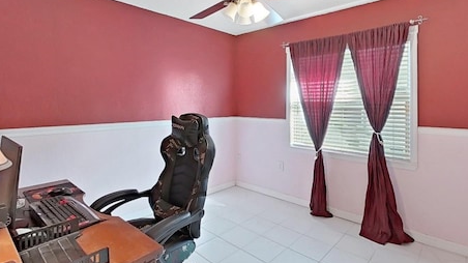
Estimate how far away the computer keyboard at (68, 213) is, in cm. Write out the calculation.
Edge pixels: (28, 210), (99, 216)
Physical size ≈ 37.9 cm
Apparent size = √((99 − 28)² + (216 − 210)²) = 71 px
Focal length ≈ 260 px
Depth = focal length × physical size ÷ apparent size = 260 × 37.9 ÷ 71 = 138.8 cm
